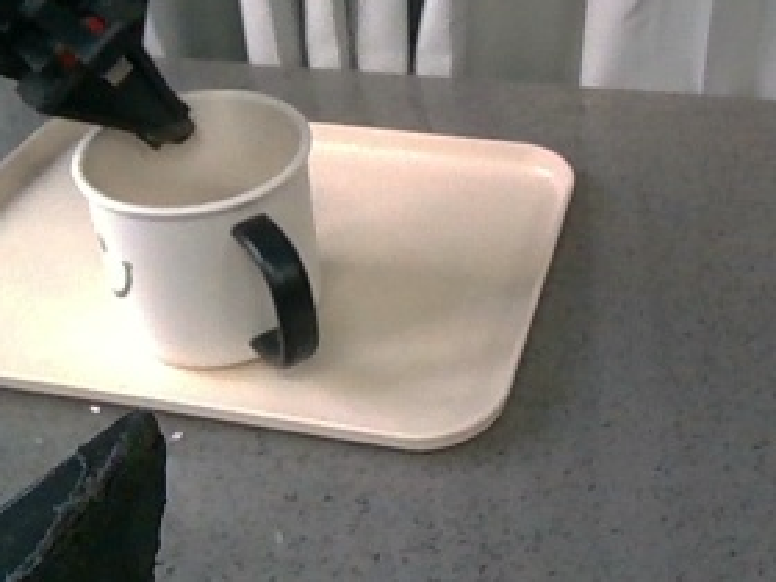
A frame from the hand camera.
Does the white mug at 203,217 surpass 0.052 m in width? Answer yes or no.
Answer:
Yes.
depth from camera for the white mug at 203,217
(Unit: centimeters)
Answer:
41.6 cm.
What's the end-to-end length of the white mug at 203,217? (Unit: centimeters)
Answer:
11.7 cm.
